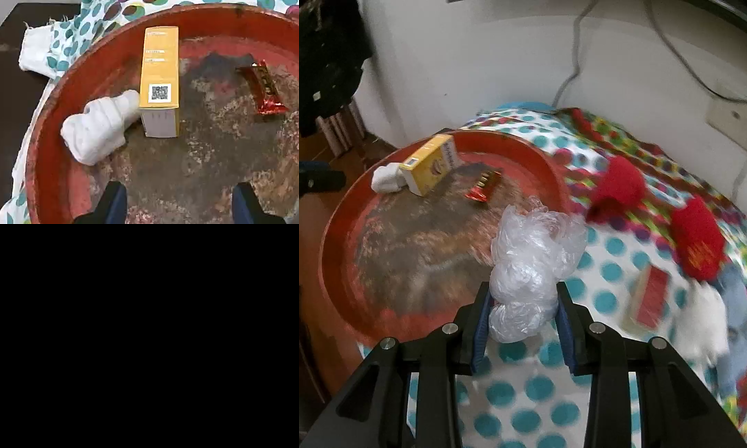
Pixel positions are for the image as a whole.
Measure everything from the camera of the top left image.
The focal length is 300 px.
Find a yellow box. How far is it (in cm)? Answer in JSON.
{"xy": [160, 70], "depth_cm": 23.9}
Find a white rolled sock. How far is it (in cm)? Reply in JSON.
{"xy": [103, 128], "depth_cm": 22.6}
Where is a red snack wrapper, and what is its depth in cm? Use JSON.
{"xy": [264, 89], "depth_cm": 26.5}
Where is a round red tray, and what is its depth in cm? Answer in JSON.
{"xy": [47, 113], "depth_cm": 23.7}
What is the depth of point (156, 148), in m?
0.259
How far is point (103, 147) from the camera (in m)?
0.230
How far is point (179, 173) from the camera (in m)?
0.246
